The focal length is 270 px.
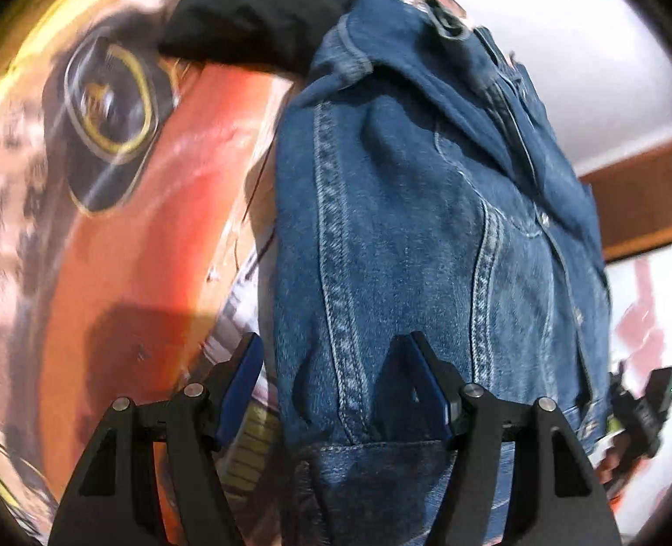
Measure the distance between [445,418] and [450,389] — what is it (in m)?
0.01

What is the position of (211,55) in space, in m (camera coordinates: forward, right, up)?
(0.138, -0.095, 0.166)

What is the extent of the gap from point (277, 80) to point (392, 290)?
173 mm

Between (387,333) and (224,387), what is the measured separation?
6.7cm

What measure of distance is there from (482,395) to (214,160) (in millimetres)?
176

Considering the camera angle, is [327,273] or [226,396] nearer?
[226,396]

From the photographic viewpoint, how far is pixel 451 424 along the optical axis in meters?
0.06

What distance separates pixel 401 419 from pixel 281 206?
0.11 meters

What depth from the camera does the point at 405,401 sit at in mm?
100

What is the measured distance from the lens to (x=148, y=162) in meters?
0.13

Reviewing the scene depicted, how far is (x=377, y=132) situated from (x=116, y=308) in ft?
0.56

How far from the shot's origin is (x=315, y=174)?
12.4 cm

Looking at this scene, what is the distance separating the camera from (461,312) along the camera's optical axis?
0.363ft

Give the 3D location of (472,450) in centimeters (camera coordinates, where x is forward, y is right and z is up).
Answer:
(4.9, 3.4, -4.4)

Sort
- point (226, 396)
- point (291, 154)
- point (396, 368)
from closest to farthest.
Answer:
point (226, 396) < point (396, 368) < point (291, 154)

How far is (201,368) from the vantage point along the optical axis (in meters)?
0.11

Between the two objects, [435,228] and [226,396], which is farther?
[435,228]

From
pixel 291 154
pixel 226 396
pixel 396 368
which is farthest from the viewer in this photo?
pixel 291 154

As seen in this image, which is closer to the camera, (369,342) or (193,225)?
(369,342)

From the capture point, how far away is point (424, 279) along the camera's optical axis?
114 mm

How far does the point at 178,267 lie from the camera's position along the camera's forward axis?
12.2cm

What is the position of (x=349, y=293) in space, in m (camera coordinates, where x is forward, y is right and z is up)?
(0.112, 0.006, -0.009)

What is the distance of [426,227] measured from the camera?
121 mm
